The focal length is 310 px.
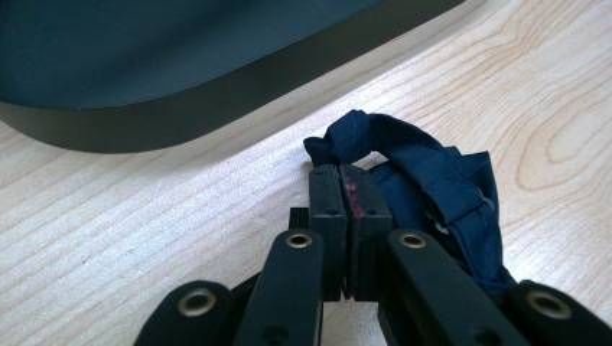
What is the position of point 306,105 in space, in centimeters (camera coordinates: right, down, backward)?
(0.0, -3.0, -13.8)

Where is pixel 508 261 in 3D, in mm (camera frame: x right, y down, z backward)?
(76, 33, -116)

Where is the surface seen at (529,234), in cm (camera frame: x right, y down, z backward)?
(8.7, 2.4, -12.1)

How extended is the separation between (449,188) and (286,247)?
0.05 meters

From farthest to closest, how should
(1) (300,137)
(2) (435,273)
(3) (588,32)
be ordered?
(3) (588,32)
(1) (300,137)
(2) (435,273)

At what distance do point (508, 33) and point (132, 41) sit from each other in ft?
0.63

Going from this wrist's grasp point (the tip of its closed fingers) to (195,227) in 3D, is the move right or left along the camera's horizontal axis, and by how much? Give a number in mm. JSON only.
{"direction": "left", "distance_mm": 50}

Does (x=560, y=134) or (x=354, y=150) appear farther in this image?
(x=560, y=134)

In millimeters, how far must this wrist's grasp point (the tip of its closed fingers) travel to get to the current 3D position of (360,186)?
24

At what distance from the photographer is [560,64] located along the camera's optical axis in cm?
16.0

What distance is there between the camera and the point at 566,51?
16.4cm

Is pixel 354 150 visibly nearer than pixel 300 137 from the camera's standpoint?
Yes

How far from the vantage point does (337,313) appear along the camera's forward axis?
10.4cm

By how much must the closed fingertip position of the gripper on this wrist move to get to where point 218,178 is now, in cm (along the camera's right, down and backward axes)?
(-4.4, -0.6, -0.8)

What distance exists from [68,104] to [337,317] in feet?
0.44

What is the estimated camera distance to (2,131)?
0.12m

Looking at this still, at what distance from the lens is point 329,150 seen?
0.10 metres

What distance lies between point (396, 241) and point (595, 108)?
15.0 centimetres

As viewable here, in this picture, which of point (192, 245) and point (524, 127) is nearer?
point (192, 245)

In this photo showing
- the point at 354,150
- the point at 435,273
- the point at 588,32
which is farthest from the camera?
the point at 588,32

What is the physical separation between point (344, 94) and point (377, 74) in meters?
0.02

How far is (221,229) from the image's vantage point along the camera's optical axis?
0.373ft

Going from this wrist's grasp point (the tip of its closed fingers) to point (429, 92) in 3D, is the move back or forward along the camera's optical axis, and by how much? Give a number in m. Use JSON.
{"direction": "forward", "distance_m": 0.033}

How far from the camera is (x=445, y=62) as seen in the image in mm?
155

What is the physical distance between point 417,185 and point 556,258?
0.07 metres

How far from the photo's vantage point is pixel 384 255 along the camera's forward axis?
0.07 meters

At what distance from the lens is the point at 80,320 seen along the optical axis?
9.9cm
